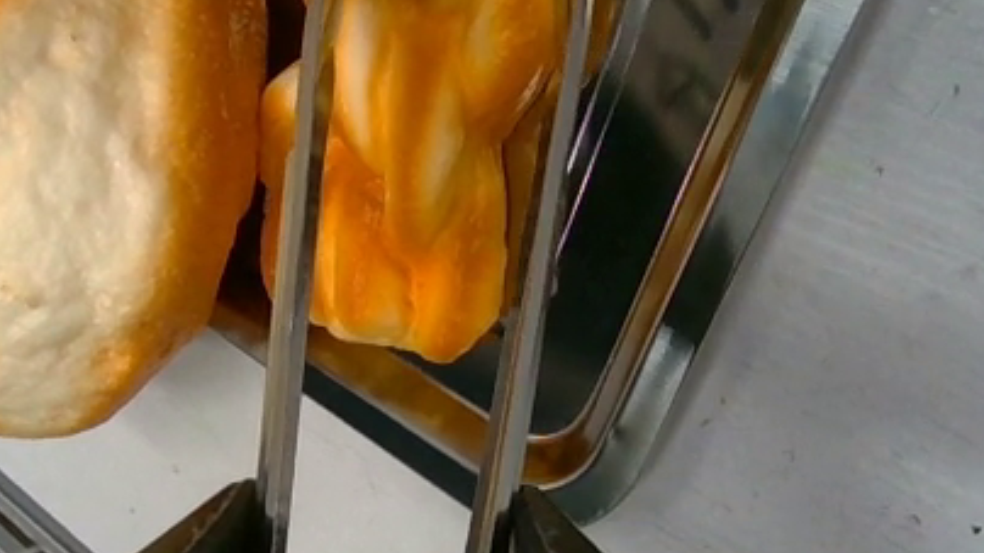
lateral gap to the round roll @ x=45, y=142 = left: 7.2 cm
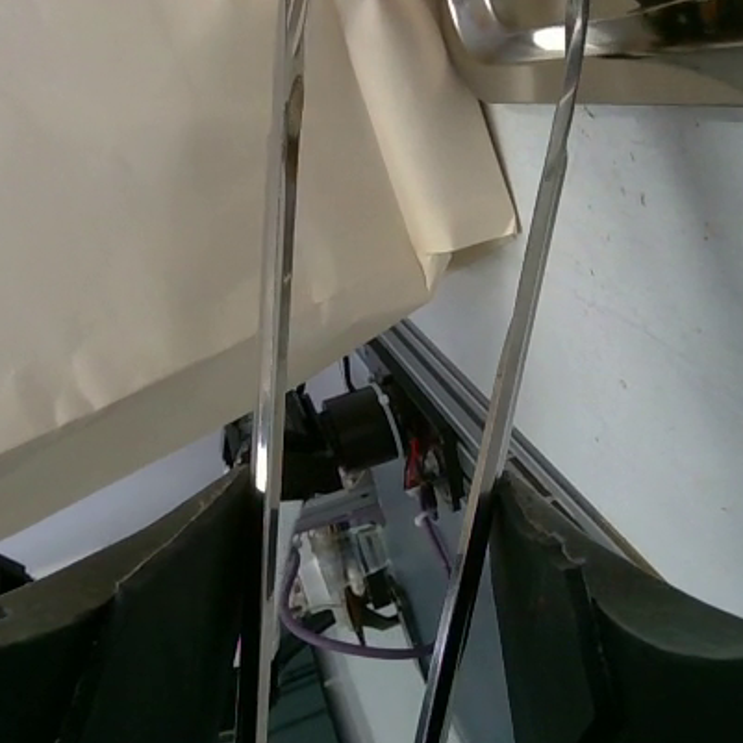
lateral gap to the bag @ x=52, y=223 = left: 11.2 cm
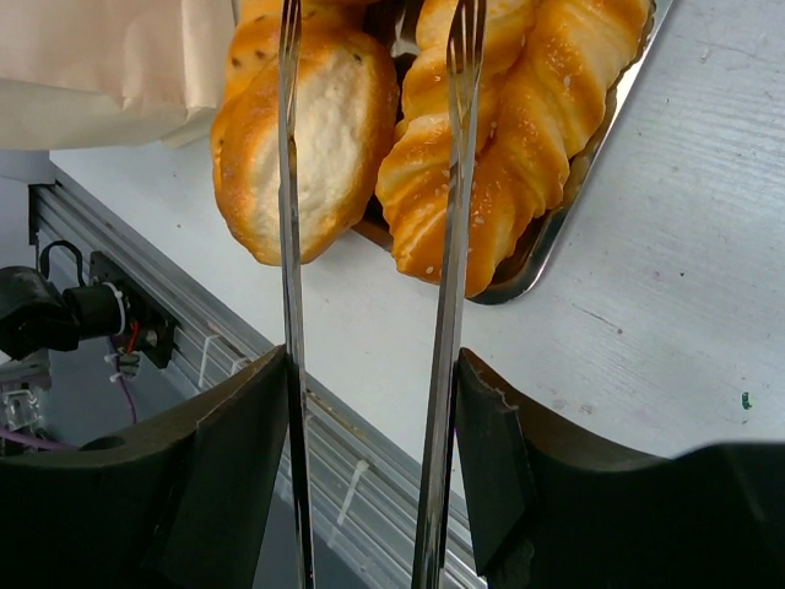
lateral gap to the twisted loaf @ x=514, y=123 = right: 6.2 cm
